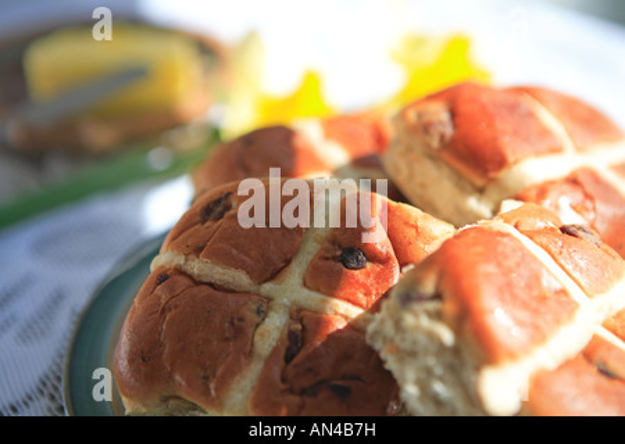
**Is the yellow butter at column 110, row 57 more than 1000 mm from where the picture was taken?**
No

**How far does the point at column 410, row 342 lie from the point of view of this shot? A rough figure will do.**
The depth is 219 mm.

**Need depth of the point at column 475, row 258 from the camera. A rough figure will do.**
221 mm or so.

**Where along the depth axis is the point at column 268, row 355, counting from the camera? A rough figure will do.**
I'd estimate 234 mm.

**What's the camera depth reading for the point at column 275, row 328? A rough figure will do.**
Approximately 238 mm.

